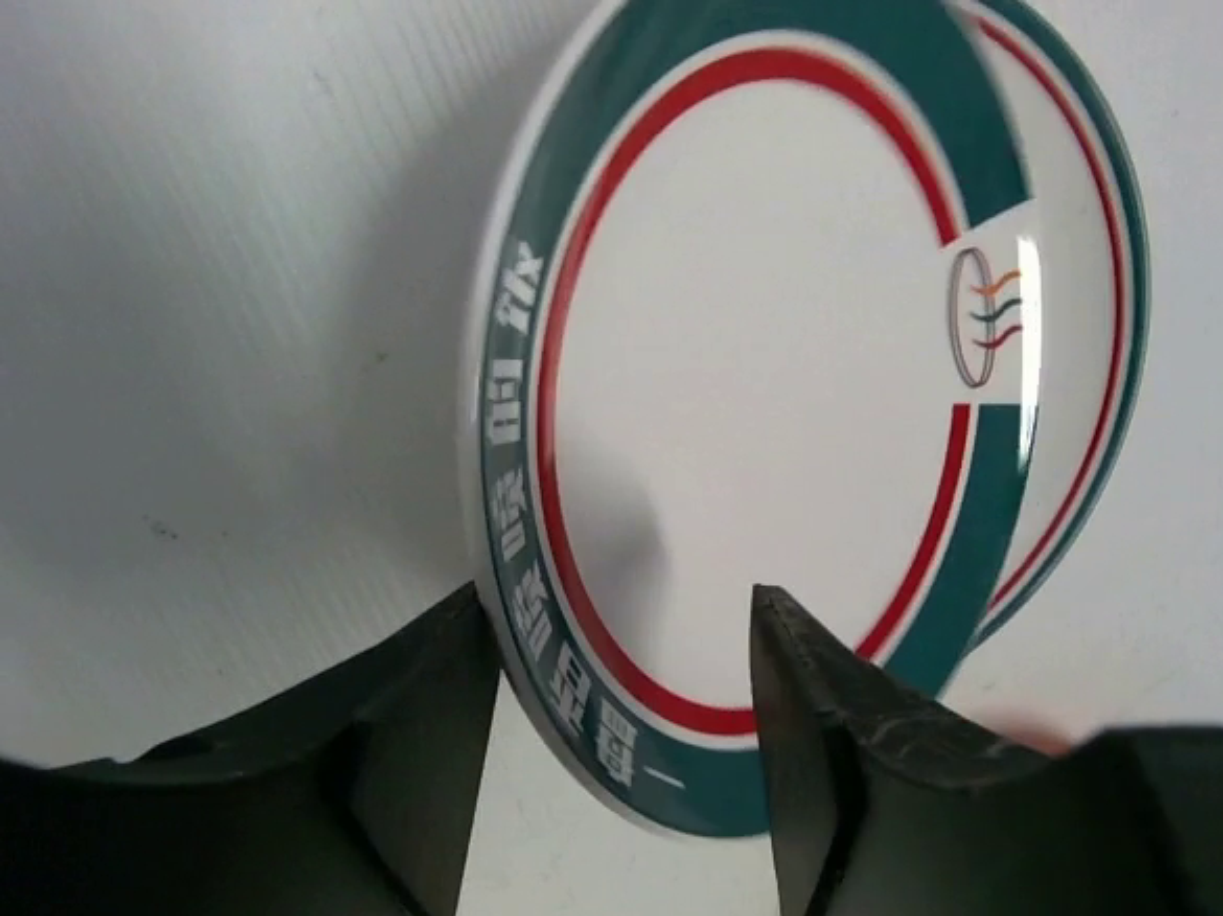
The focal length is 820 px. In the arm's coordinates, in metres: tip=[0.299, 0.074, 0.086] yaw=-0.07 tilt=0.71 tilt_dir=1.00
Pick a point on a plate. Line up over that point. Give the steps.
Plate: at (755, 329)
Spot straight below the gripper: (523, 499)
Error right in the picture ~ 0.059 m
Error up in the picture ~ 0.043 m
Picture right, in the arm's axes = (cos(yaw), sin(yaw)) = (cos(-0.07), sin(-0.07)) = (0.998, -0.070)
Picture up, in the arm's axes = (-sin(yaw), cos(yaw)) = (0.070, 0.998)
Move = error right * picture right + error up * picture up = 0.059 * (0.998, -0.070) + 0.043 * (0.070, 0.998) = (0.062, 0.039) m
New position = tip + move = (0.299, 0.074) + (0.062, 0.039) = (0.361, 0.113) m
Distance to move = sqrt(0.062**2 + 0.039**2) = 0.073 m
Lined up to begin with (within 0.02 m)? 0.073 >= 0.02, so no
